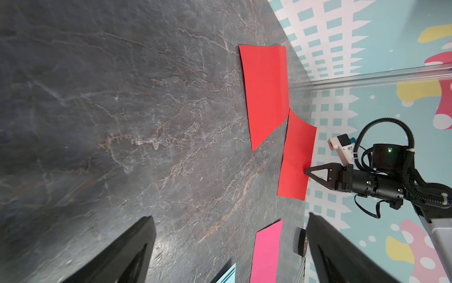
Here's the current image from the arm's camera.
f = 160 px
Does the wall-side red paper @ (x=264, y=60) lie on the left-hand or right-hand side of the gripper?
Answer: right
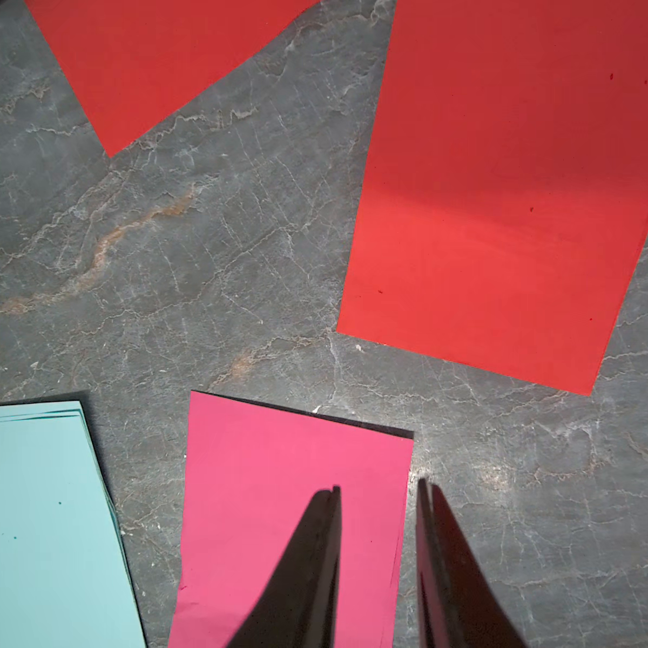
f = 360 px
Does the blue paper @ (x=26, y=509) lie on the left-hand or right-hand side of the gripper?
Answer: left
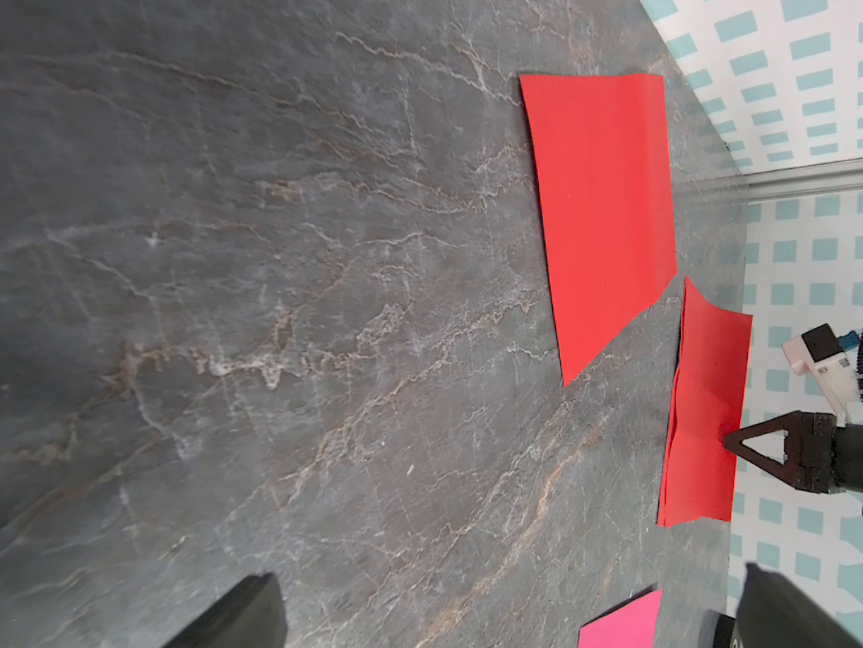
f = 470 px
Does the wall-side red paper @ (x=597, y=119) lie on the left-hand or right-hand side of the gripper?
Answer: right
